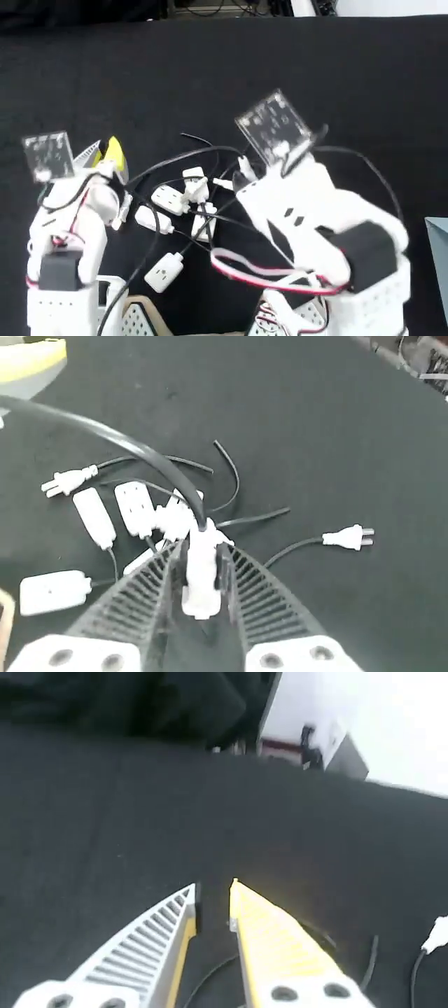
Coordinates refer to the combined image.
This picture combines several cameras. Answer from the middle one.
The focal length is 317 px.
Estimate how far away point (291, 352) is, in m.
0.41
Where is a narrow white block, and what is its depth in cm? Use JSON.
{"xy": [93, 517], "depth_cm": 30.5}
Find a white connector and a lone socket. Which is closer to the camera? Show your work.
White connector: pixel (200, 587), depth ≈ 12.9 cm
Lone socket: pixel (54, 591), depth ≈ 27.8 cm
Depths: 12.9 < 27.8
Closer to the camera: white connector
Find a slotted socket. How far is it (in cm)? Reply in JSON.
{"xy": [137, 508], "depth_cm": 31.1}
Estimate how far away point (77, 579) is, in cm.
28.8
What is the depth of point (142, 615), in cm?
9.0
